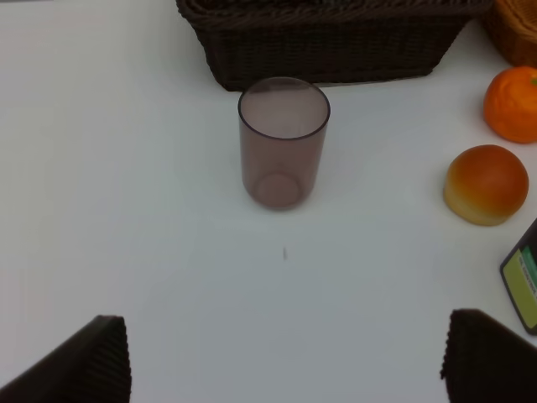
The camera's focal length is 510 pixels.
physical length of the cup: 10.8 centimeters
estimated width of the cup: 6.2 centimeters
